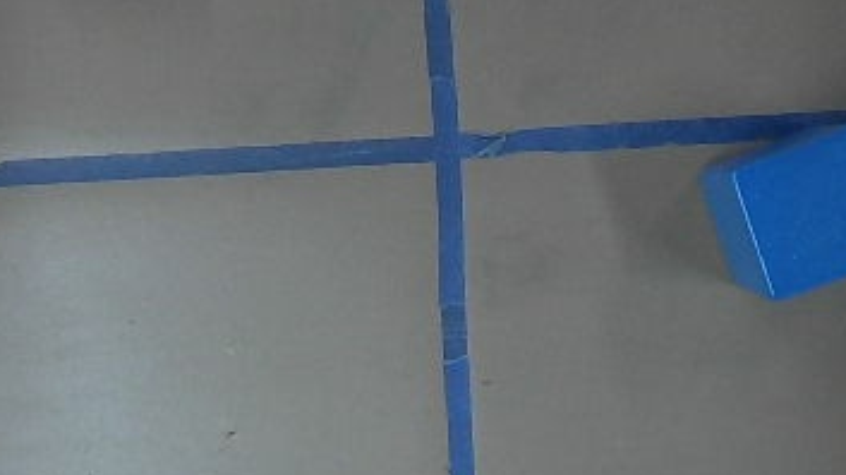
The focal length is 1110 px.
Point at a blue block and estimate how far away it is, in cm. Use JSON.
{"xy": [801, 209], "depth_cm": 38.6}
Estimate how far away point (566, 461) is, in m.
0.453
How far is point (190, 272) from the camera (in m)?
0.442
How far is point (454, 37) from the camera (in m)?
0.425
